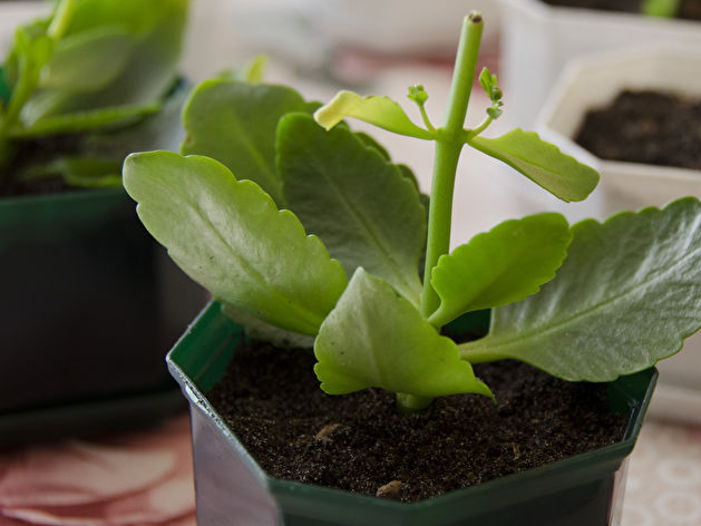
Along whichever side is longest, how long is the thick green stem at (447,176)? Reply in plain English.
Roughly 3.2 inches at its longest.

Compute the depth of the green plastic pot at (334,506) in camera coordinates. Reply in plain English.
About 12.8 inches.

